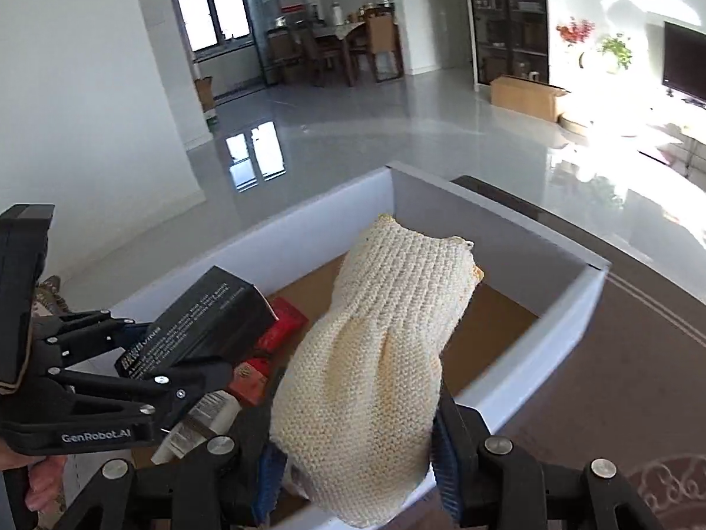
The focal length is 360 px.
> How wide is the cream knitted cloth from the gripper's point of view? Tell me briefly.
That'd be about 4.3 cm.
> Please compute the straight-line distance between the box at 541,100 and the cream knitted cloth at 357,393. Tell me briefly.
Straight line: 279.6 cm.
> From the camera, how far is the cream knitted cloth? Tell me briefly.
Maybe 9.5 cm.
> How much distance separates the camera from the box at 541,100? Tell me briefly.
Somewhere near 214.0 cm.
